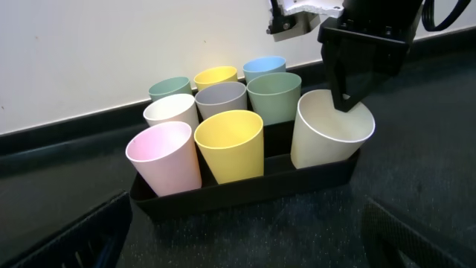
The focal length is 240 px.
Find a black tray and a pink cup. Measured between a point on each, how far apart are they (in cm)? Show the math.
Black tray: at (245, 189), depth ≈ 26.9 cm
Pink cup: at (164, 161), depth ≈ 24.8 cm
Gap across the image ≈ 9.1 cm
Depth gap = 26.9 - 24.8 = 2.1 cm
Straight-line distance = √(gap across the image² + depth gap²) = √(9.1² + 2.1²) = 9.3 cm
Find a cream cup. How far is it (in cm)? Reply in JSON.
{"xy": [320, 138], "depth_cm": 24.1}
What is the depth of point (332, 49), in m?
0.21
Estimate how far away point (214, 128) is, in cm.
29.6
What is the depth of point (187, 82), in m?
0.45
